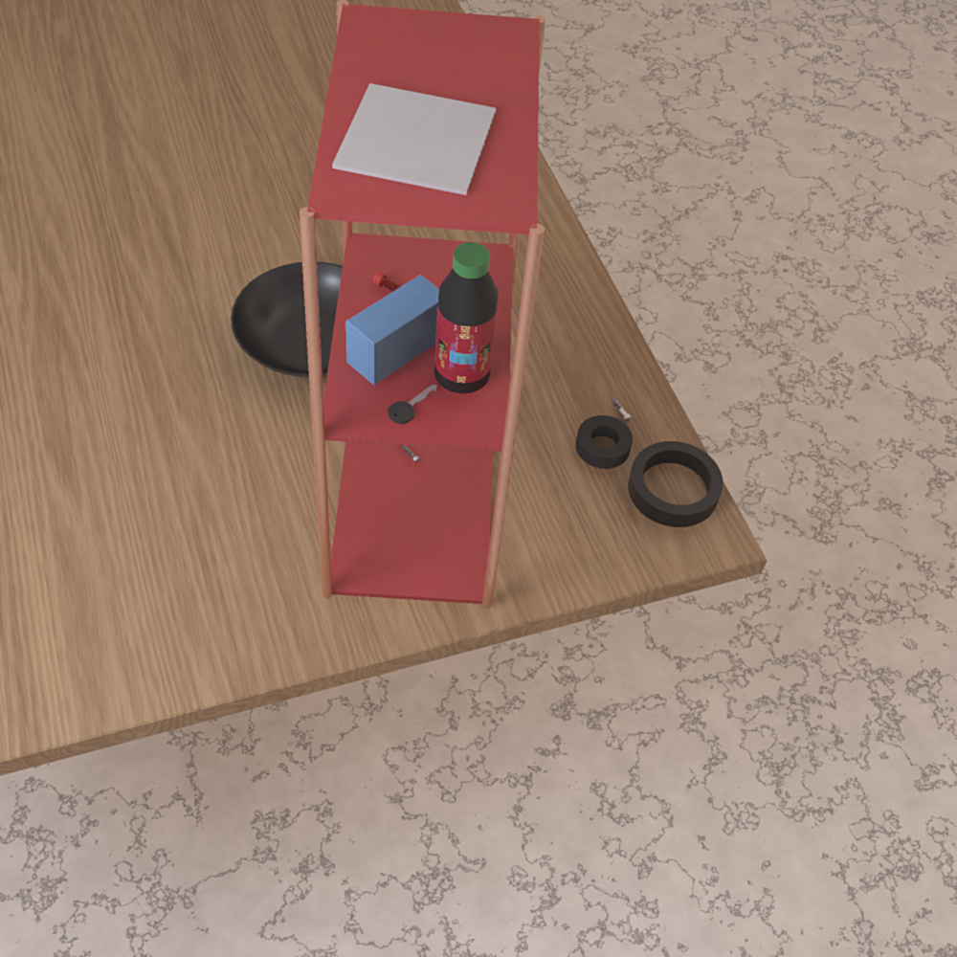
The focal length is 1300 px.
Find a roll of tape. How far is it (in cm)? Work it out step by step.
Location: (599, 453)
Edge pixels: (577, 435), (629, 448)
Apparent size = √((629 - 577)² + (448 - 435)²) = 54 px
Physical size ≈ 6.0 cm
Depth = focal length · physical size / apparent size = 1300 · 6.0 / 54 = 144.4 cm
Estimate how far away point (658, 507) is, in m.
1.406
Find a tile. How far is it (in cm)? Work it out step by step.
Location: (415, 139)
Edge pixels: (351, 125), (480, 151)
Apparent size = √((480 - 351)² + (151 - 125)²) = 132 px
Physical size ≈ 10.1 cm
Depth = focal length · physical size / apparent size = 1300 · 10.1 / 132 = 99.5 cm
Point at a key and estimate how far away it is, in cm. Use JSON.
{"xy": [406, 408], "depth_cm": 115.4}
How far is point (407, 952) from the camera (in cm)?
200.3
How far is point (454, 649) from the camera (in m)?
1.329
